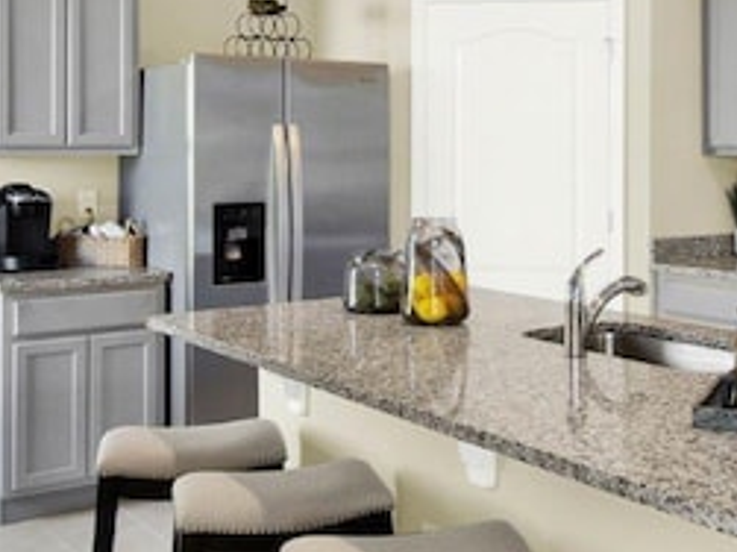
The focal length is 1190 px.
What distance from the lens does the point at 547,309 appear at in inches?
129

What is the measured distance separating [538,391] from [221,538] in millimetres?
729

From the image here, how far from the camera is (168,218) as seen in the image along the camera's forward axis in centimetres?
481

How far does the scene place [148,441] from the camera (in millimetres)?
2962

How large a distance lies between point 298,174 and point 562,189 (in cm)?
112

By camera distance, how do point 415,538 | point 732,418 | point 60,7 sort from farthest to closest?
point 60,7
point 415,538
point 732,418

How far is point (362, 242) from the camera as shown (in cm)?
494

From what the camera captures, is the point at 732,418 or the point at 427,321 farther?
the point at 427,321

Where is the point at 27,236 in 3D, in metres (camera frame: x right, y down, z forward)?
(-1.30, -0.16, 4.80)

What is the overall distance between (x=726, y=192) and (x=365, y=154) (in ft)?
5.27

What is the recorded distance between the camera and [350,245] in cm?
492

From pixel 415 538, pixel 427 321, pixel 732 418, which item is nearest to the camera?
pixel 732 418

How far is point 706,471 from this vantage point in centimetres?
161

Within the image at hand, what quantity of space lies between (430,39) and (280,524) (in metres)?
3.08

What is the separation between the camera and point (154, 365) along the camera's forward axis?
4.80 metres

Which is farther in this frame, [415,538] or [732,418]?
[415,538]

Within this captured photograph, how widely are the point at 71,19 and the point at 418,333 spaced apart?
258cm

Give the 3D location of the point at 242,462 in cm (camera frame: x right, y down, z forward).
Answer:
(-29, 44, 293)

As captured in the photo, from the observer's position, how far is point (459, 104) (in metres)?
5.11

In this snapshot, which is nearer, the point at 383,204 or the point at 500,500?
the point at 500,500

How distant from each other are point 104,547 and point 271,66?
2305mm

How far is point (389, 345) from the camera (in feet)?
8.85

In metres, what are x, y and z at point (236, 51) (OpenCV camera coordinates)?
(-0.59, -1.03, 5.50)
